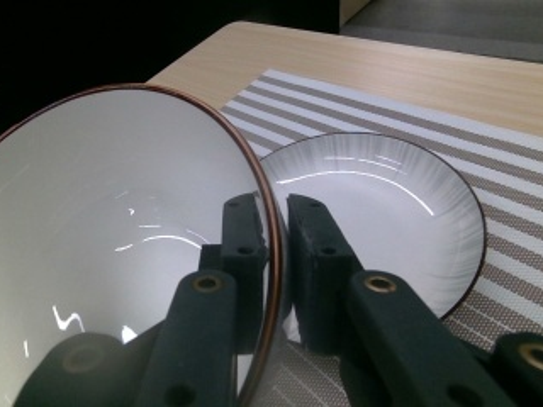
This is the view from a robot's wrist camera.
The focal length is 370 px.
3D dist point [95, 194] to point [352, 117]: 272 millimetres.
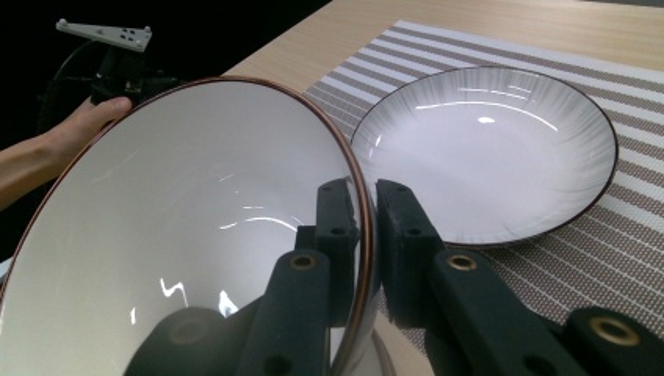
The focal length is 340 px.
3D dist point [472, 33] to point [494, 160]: 209 millimetres.
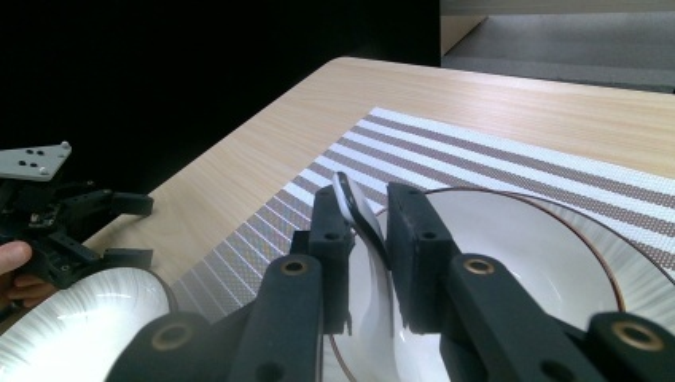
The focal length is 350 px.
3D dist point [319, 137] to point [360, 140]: 55 millimetres.
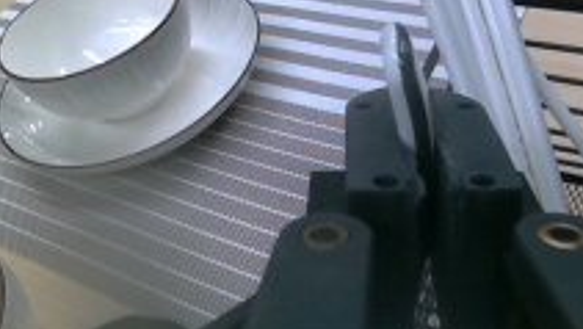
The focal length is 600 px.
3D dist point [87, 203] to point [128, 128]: 55 millimetres.
